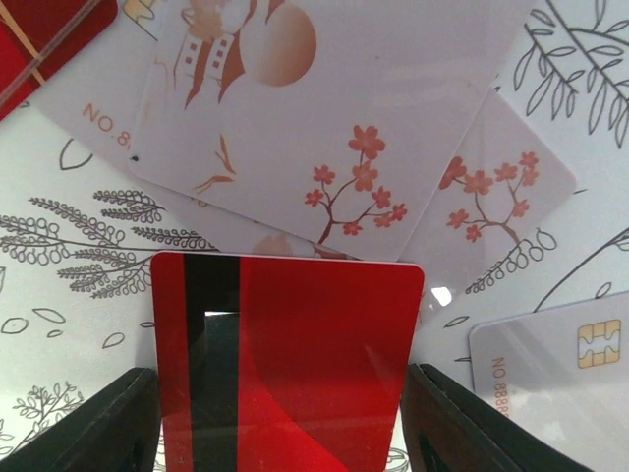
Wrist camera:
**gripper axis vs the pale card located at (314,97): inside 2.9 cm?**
nope

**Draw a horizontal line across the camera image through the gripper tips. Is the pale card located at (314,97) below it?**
Nope.

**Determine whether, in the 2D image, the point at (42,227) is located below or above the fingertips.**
In the 2D image, the point at (42,227) is above the fingertips.

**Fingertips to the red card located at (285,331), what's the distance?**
That's about 1.6 cm.

